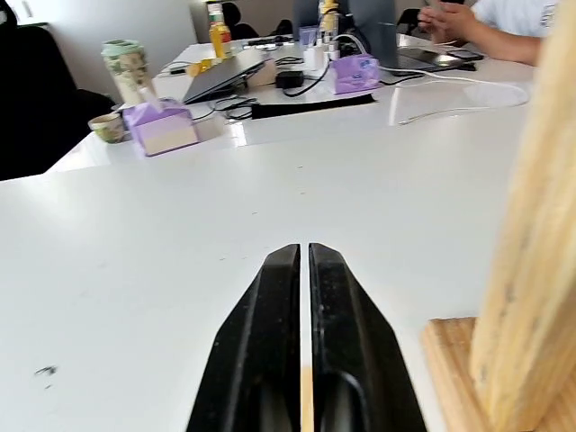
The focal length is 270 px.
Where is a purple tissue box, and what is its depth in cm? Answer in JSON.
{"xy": [166, 130], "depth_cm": 47.8}
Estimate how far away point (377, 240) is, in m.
0.28
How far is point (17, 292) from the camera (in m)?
0.26
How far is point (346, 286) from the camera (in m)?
0.07
